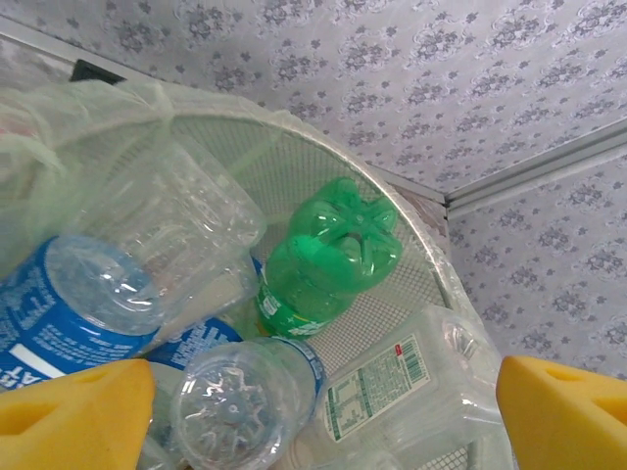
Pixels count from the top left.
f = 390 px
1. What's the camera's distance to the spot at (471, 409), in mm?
171 mm.
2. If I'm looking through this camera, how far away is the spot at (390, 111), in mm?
568 mm.
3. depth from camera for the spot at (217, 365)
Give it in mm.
184 mm.
